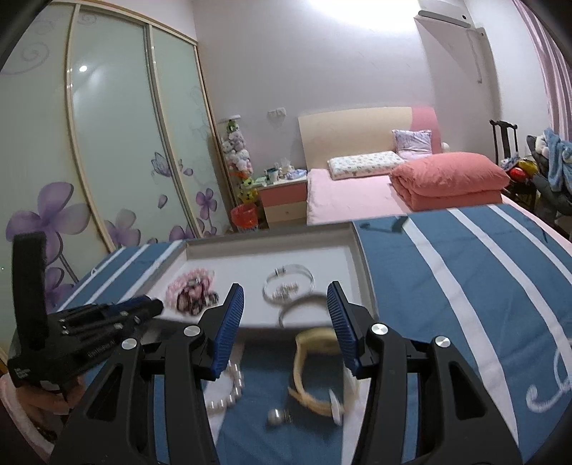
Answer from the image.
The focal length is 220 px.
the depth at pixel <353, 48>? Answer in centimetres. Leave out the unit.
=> 156
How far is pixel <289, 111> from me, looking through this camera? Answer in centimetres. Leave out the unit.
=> 196
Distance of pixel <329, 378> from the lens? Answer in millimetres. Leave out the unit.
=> 163
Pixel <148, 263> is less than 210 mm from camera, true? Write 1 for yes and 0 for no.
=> 0
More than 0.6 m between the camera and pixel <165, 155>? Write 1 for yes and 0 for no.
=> 1
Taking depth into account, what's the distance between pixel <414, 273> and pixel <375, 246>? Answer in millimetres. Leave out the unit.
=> 88
